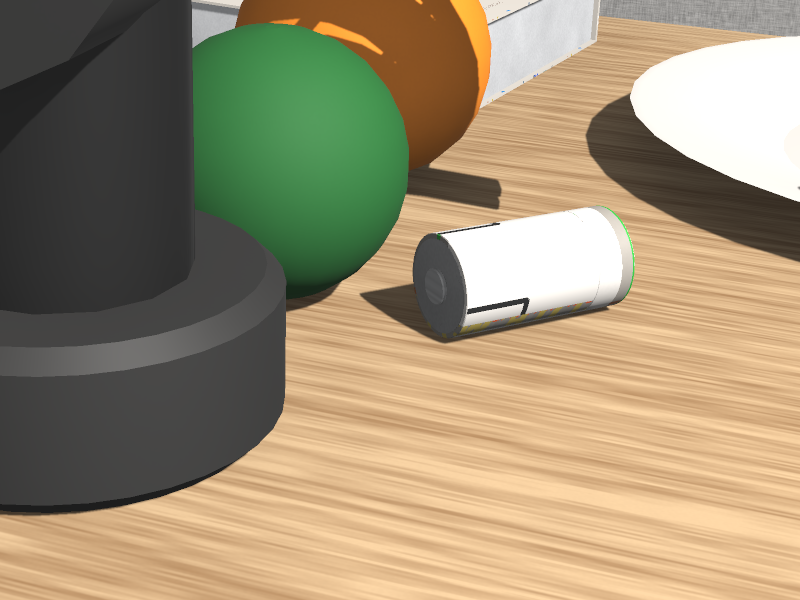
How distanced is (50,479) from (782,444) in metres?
0.15

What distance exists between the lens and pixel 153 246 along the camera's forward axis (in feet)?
0.99

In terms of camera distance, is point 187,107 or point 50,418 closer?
point 50,418

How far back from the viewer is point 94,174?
0.29 metres

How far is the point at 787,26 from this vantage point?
3.09m

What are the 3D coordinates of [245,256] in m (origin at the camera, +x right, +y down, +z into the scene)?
(-0.033, -0.009, 0.329)

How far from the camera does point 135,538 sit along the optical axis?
290mm

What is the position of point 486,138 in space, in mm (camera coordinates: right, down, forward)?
(30, -56, 533)

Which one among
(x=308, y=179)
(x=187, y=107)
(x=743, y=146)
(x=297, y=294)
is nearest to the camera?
(x=187, y=107)

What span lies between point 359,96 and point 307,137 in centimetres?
1.9

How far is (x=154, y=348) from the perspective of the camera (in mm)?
289

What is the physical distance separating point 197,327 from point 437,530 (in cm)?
6.0

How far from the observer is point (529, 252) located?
0.37m

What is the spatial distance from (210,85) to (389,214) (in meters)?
0.05

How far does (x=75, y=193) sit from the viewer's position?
0.29 m

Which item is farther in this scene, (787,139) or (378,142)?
(787,139)

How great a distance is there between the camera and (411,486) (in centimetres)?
31.1

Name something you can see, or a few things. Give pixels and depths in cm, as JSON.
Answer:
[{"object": "ball", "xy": [298, 149], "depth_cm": 35.5}]
